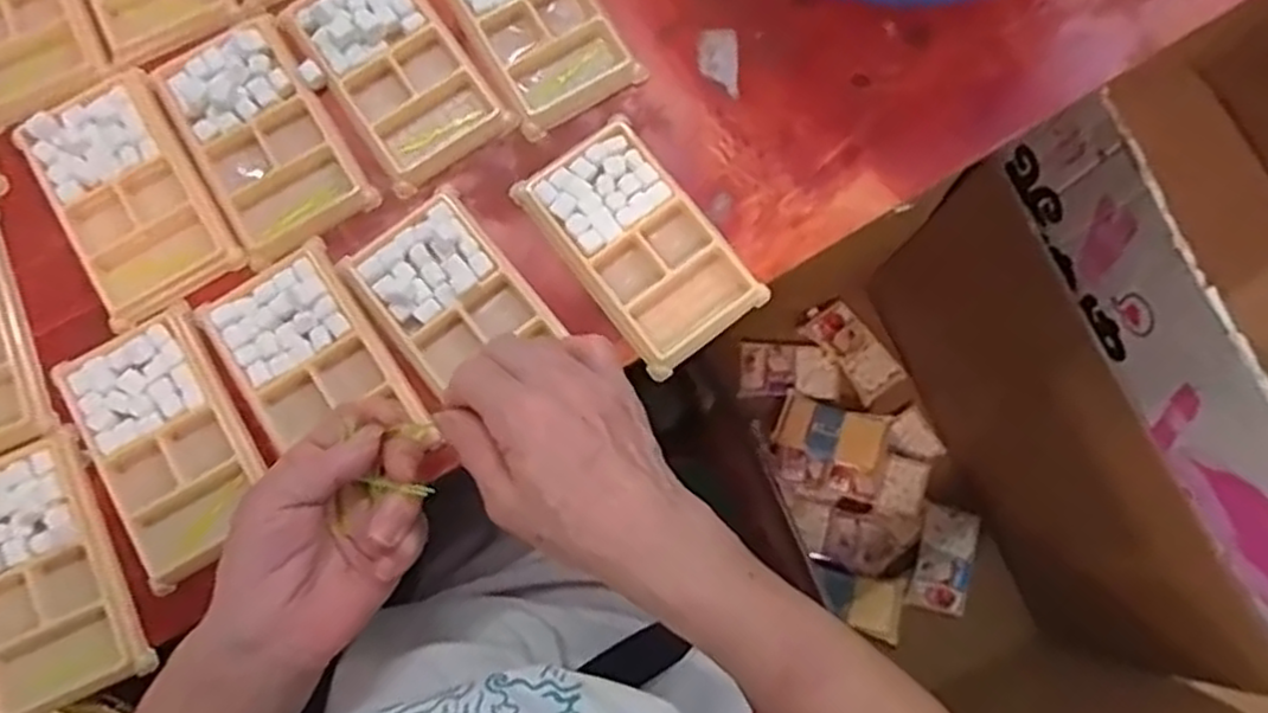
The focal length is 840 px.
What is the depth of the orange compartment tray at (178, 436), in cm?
44.9
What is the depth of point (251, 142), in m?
0.473
